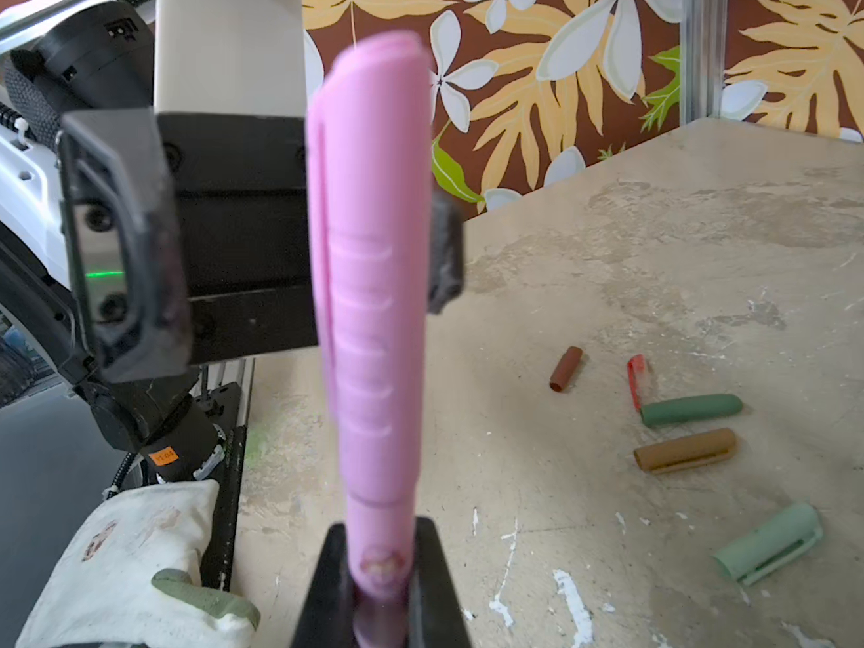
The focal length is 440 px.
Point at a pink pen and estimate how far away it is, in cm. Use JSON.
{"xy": [358, 94], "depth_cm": 4.7}
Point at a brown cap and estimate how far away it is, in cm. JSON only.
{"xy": [712, 446], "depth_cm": 27.4}
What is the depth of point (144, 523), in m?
0.346
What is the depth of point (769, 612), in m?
0.214
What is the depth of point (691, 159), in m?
0.559
